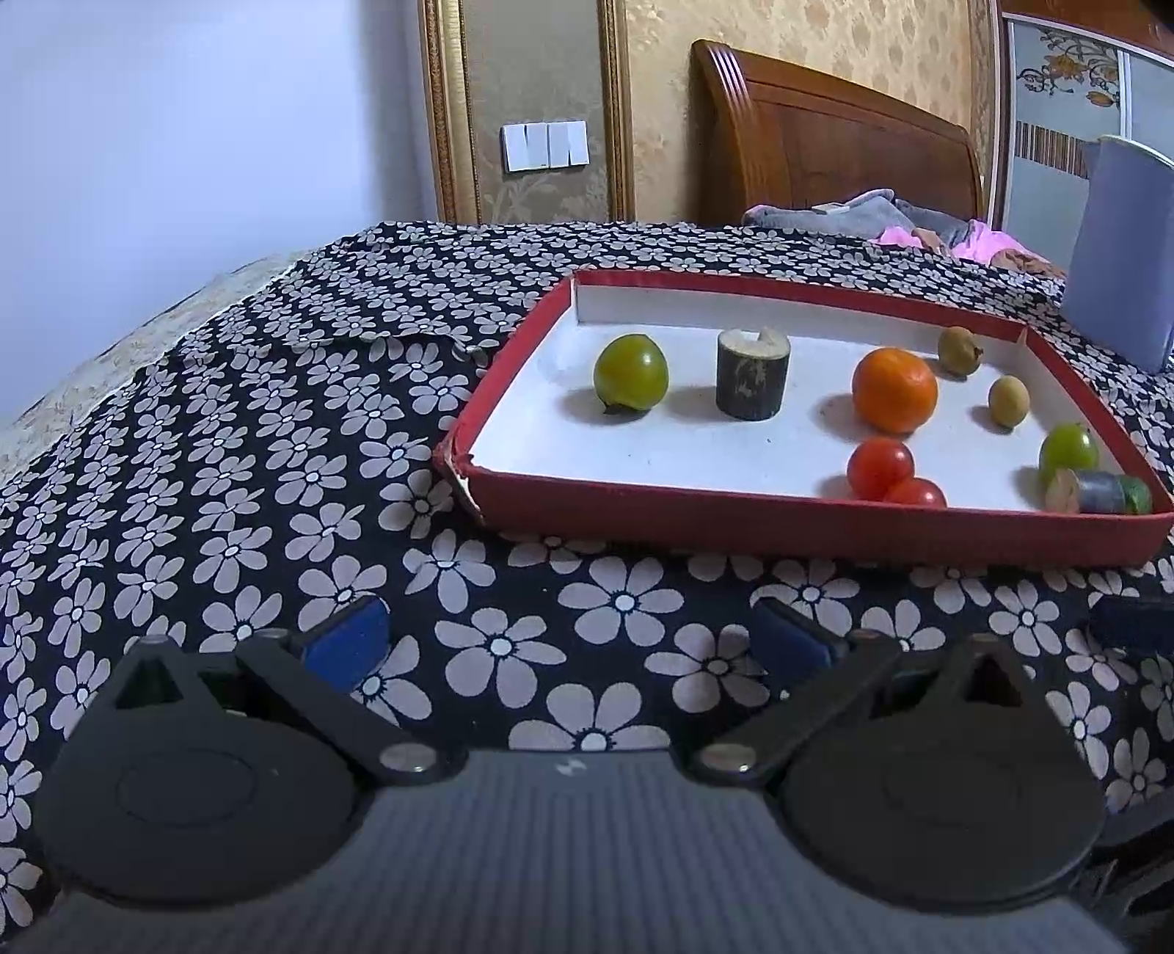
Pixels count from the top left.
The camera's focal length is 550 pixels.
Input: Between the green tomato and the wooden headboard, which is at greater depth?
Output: The wooden headboard
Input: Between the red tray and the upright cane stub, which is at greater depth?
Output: The upright cane stub
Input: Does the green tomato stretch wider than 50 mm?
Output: No
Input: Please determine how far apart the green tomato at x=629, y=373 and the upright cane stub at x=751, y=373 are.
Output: 55 mm
